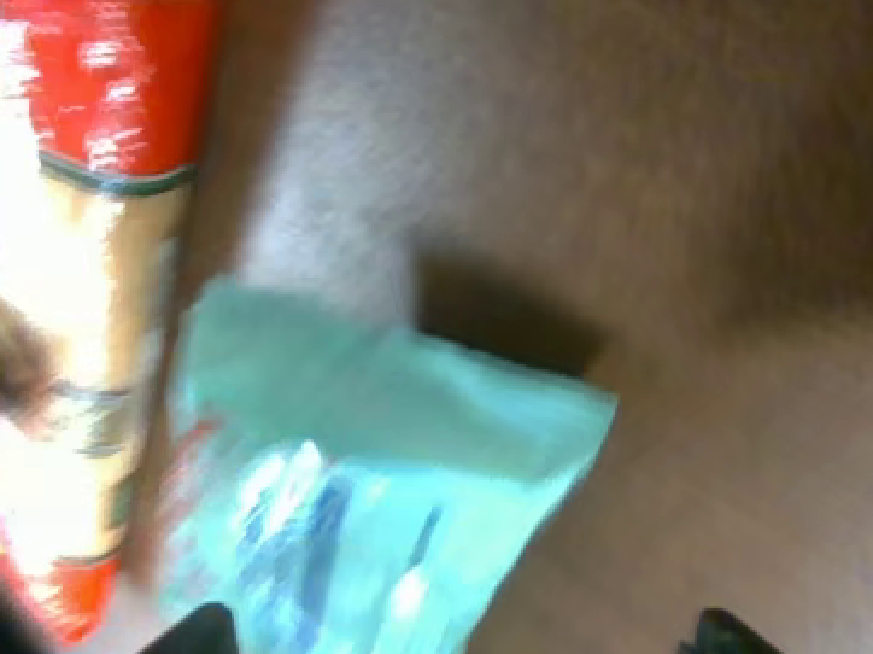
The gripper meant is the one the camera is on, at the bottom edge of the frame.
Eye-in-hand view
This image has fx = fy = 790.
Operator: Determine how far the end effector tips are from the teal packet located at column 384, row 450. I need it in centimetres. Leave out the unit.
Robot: 3.9
